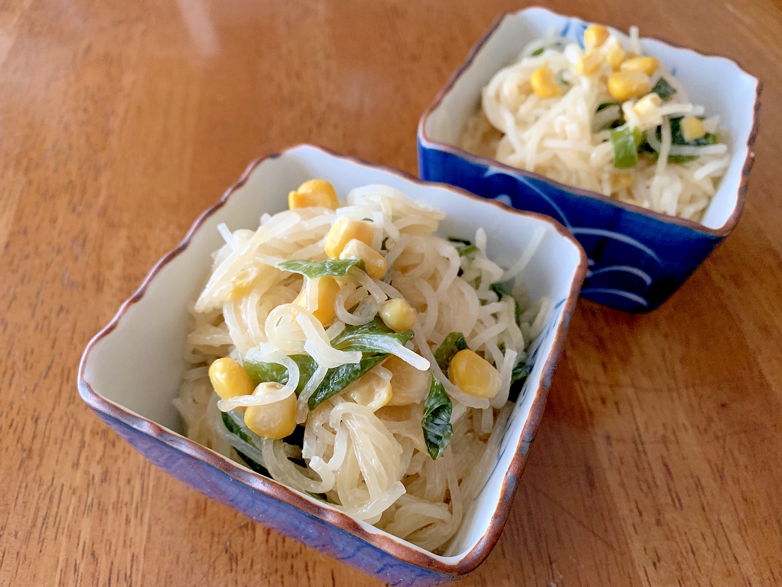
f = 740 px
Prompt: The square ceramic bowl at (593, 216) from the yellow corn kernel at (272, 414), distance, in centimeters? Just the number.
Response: 9.2

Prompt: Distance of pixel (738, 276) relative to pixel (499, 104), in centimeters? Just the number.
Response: 8.3

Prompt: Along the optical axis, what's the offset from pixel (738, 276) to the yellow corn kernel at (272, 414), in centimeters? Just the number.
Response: -6.5

